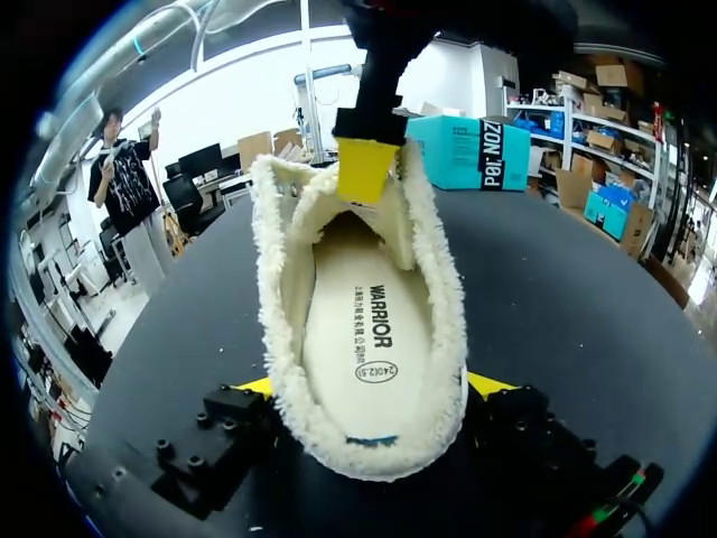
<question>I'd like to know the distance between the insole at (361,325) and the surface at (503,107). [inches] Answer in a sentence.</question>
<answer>The segment joining the insole at (361,325) and the surface at (503,107) has a length of 168.3 in.</answer>
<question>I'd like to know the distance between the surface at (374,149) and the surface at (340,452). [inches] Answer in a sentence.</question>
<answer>The segment joining the surface at (374,149) and the surface at (340,452) has a length of 3.9 in.</answer>
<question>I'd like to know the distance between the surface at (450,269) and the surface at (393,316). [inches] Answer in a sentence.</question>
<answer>The segment joining the surface at (450,269) and the surface at (393,316) has a length of 1.6 in.</answer>
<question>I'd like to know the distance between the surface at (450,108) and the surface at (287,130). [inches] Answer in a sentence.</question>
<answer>The segment joining the surface at (450,108) and the surface at (287,130) has a length of 101.7 in.</answer>
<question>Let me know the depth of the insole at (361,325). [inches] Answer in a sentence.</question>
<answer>The insole at (361,325) appears at a camera distance of 4.3 in.</answer>
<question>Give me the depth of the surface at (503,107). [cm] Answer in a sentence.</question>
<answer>The distance between the lens and the surface at (503,107) is 249.6 cm.</answer>
